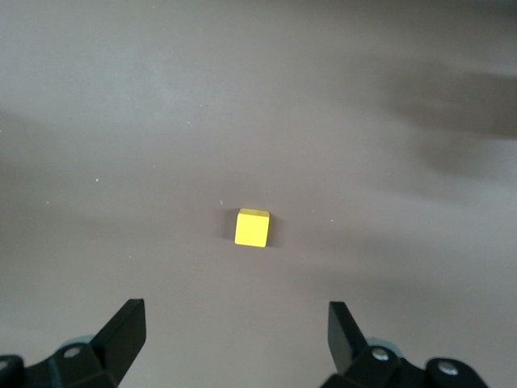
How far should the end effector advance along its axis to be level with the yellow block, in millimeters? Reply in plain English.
Close to 332 millimetres.
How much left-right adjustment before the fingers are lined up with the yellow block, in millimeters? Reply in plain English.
1 millimetre right, more or less.
